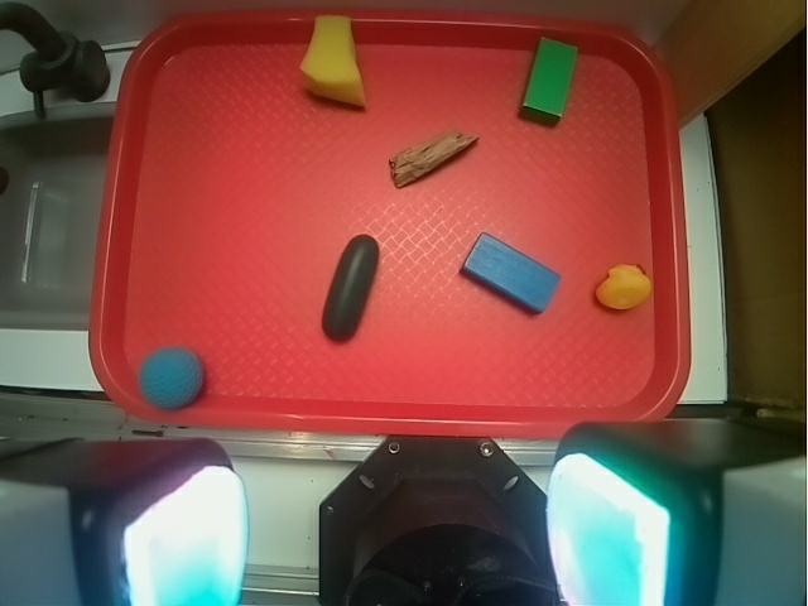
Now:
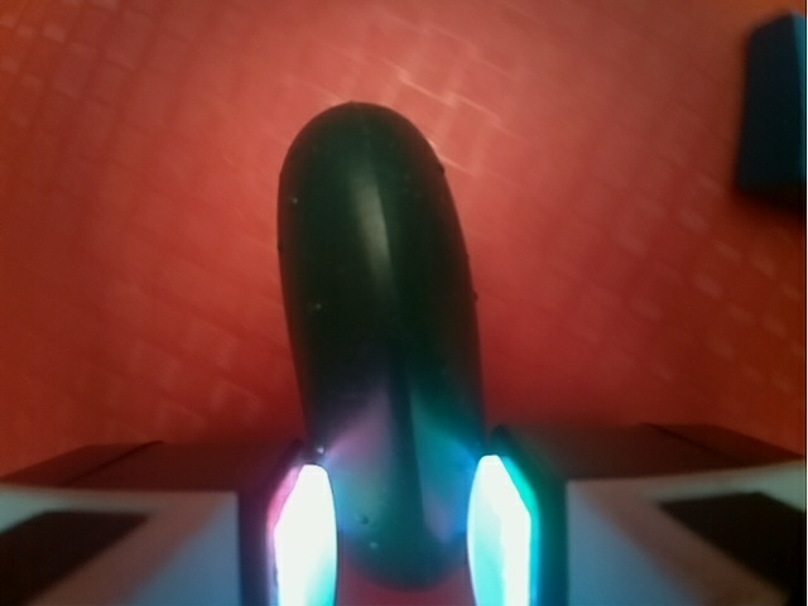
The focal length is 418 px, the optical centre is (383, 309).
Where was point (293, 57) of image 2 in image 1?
[362, 201]
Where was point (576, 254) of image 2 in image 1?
[411, 270]
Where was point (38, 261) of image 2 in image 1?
[277, 221]
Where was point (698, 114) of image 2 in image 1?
[454, 247]
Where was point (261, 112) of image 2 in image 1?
[349, 210]
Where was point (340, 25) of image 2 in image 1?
[375, 198]
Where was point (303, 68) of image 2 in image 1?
[363, 204]
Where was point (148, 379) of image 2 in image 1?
[293, 261]
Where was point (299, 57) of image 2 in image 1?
[363, 202]
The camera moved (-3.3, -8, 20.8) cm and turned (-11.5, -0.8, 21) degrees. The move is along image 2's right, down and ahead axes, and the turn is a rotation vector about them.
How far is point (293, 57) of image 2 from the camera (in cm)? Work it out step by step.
Same point in image 1: (362, 201)
Lens distortion: too large to triangulate
Depth ≈ 7.1 cm
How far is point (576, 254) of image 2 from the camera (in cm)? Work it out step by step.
Same point in image 1: (411, 270)
Lens distortion: small
Corrected for the turn = (411, 270) rotated by (11.5, 0.8, -21) degrees = (386, 175)
Shift in x = 386 - 576 = -190 px
Pixels from centre = 386 - 383 = 3 px
Depth = (focal length · move right - pixels from centre · move ahead) / shift = (418 · (-3.3) - 3 · 20.8) / (-190) = (-1379.4 - 62.4) / (-190) = -1441.8 / (-190) = 7.6 cm
